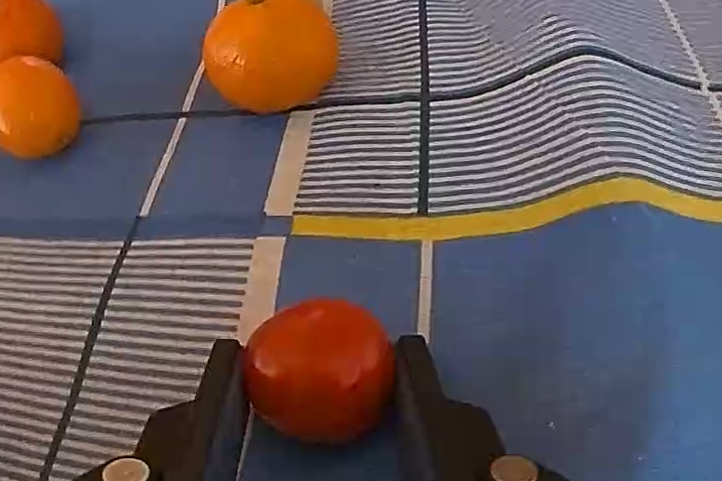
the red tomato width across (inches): 1
